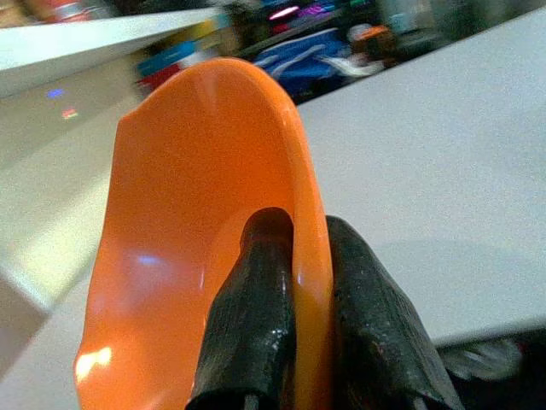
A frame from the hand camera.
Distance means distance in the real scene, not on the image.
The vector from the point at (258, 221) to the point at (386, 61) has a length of 899 mm.
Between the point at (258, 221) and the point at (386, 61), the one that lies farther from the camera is the point at (386, 61).
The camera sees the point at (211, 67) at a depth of 109 mm.
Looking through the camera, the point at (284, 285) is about 62 mm away.
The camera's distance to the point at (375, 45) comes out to 871 mm.
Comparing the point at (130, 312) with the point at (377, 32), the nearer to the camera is the point at (130, 312).
